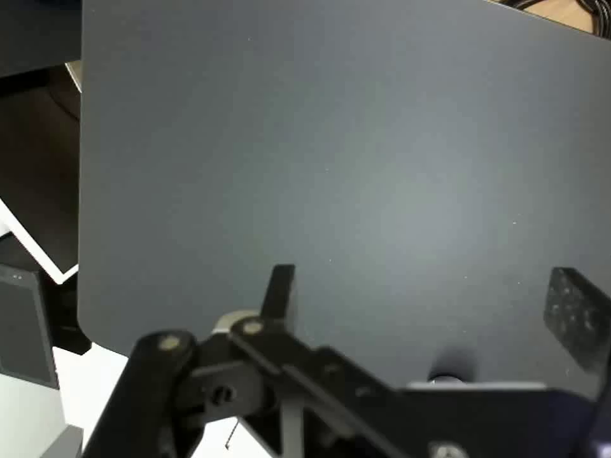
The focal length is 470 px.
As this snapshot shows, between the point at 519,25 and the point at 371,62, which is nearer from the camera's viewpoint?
the point at 519,25

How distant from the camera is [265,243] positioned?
0.662 meters

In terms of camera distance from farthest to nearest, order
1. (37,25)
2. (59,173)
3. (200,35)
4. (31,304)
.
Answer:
(31,304) > (59,173) > (37,25) > (200,35)

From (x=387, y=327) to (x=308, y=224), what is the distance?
0.191 meters

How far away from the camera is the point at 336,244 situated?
63.2cm

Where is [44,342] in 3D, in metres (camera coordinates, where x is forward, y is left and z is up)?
(0.958, 0.512, -0.225)

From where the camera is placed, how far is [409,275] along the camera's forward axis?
0.622 metres

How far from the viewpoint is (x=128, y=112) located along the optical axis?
627 mm

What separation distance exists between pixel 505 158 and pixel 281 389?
499 millimetres

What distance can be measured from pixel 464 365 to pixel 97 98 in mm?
622

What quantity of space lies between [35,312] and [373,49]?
810 mm

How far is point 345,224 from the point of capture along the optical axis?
61.4cm

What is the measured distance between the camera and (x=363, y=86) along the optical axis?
528mm

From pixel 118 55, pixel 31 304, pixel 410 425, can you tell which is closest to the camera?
pixel 410 425

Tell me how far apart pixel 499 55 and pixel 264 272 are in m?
0.415

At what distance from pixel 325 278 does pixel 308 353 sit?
1.858 ft

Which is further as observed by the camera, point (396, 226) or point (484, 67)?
point (396, 226)

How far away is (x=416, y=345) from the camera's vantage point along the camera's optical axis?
2.198 feet

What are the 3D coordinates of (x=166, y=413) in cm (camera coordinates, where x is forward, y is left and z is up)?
(8.8, 2.6, -3.4)

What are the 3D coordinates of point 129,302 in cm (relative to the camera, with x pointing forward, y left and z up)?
(78.6, 28.7, -12.1)

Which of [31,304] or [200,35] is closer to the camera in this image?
[200,35]

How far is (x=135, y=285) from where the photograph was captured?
767 millimetres

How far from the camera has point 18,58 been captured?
2.117 ft
